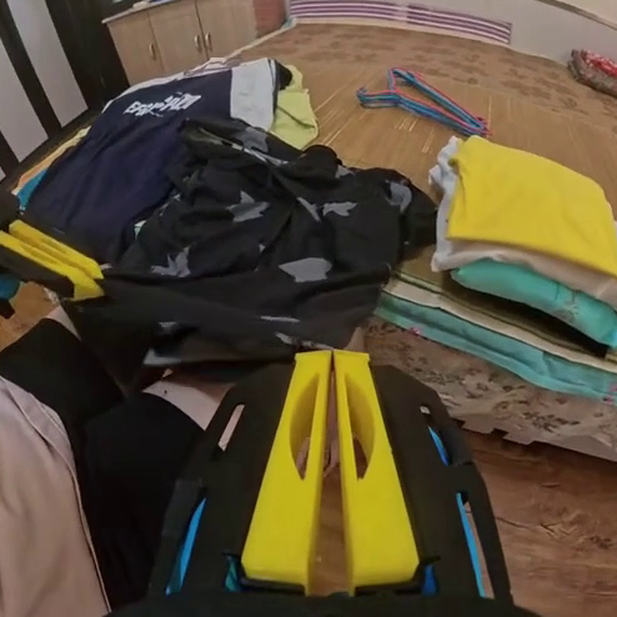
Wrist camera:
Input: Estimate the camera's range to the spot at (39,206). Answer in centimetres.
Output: 68.6 cm
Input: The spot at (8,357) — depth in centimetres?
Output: 33.1 cm
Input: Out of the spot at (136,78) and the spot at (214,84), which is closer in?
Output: the spot at (214,84)
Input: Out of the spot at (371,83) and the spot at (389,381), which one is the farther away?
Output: the spot at (371,83)
